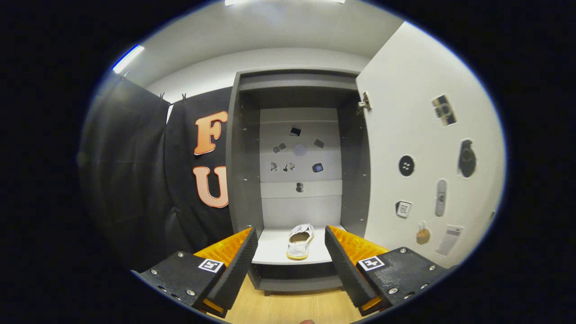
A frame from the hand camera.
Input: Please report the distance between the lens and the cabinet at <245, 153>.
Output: about 0.425 metres
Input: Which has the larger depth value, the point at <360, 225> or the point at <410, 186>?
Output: the point at <360, 225>
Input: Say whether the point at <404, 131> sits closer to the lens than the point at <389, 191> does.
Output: yes
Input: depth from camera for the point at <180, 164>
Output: about 0.849 metres
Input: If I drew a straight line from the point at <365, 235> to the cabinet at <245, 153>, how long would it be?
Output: about 0.447 metres
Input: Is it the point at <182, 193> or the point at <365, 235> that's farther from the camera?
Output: the point at <182, 193>
